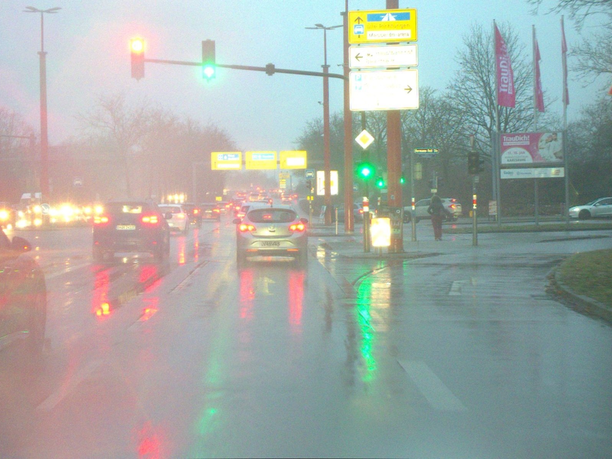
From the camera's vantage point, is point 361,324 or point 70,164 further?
point 70,164

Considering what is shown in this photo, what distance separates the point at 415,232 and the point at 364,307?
2.51 meters

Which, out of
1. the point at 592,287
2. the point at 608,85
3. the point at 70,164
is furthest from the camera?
the point at 70,164

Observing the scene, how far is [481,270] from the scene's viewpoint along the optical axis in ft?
124

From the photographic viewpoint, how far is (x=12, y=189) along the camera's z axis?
70813 mm

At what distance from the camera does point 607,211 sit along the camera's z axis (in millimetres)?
19857

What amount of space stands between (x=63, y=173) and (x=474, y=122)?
125 feet

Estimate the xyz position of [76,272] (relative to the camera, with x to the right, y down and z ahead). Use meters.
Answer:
(-12.54, 2.36, 71.50)

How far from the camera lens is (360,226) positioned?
36349 mm

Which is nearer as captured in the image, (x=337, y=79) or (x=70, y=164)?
(x=337, y=79)

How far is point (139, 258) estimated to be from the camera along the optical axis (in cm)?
3346

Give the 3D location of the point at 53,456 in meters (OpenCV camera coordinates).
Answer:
(-1.55, 1.38, 8.01)

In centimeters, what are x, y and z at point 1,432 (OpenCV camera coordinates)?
(-201, 132, 862)

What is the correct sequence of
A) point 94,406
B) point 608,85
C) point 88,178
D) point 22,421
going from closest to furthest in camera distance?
point 22,421
point 94,406
point 608,85
point 88,178

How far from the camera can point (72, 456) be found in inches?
315

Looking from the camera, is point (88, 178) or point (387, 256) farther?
point (88, 178)

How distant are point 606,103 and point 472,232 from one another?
60.0 feet

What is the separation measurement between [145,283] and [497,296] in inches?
379

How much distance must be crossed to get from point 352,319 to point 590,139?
17.2m

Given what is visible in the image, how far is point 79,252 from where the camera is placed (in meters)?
71.7

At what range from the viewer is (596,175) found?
19.8 m

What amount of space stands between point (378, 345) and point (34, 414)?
31.1 metres

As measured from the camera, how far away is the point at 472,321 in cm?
3782
